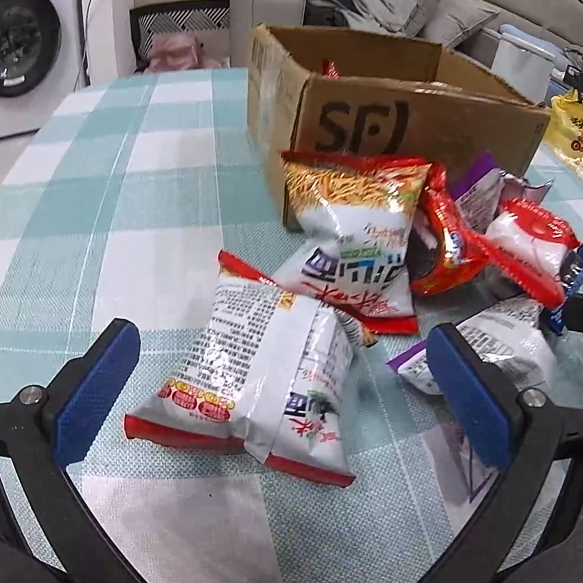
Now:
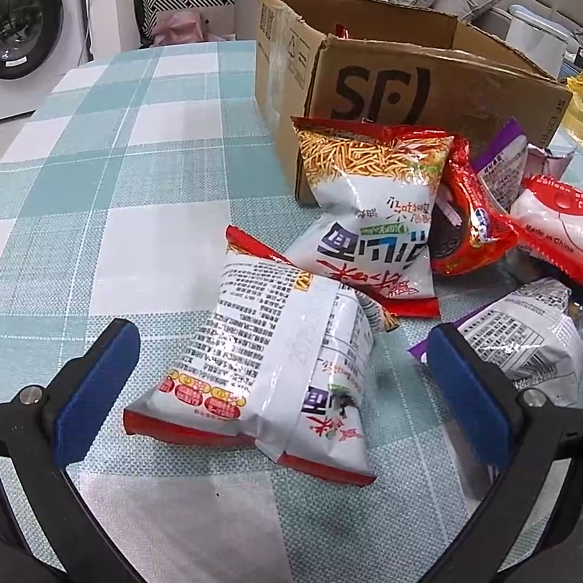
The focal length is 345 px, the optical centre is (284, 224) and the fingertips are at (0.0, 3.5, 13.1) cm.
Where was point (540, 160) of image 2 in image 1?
[518, 189]
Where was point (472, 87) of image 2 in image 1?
[450, 117]
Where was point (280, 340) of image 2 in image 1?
[265, 351]
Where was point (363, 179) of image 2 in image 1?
[342, 207]
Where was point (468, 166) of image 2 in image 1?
[445, 192]
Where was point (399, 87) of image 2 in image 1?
[379, 119]
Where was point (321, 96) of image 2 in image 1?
[305, 130]
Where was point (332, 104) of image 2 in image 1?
[315, 137]
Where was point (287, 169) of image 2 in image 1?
[275, 196]
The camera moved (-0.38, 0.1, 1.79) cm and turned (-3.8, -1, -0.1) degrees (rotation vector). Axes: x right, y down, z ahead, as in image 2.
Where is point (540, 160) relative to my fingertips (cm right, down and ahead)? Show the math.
Same point in image 1: (518, 189)
Lens distortion: too large to triangulate
Depth ≈ 19.5 cm
Right of the camera ≈ 18.6 cm
Down from the camera ≈ -4.6 cm
From the fingertips = (right, down, depth) - fingertips = (18.6, -4.6, 19.5) - (0.0, 3.5, 13.1) = (18.6, -8.1, 6.4) cm
Between the fingers? no
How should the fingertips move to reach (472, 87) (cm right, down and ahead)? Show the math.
Same point in image 1: (450, 117)
Lens distortion: too large to triangulate
Depth ≈ 20.0 cm
Right of the camera ≈ 13.1 cm
Down from the camera ≈ -9.5 cm
From the fingertips = (right, down, depth) - fingertips = (13.1, -9.5, 20.0) - (0.0, 3.5, 13.1) = (13.1, -13.0, 6.9) cm
Between the fingers? no
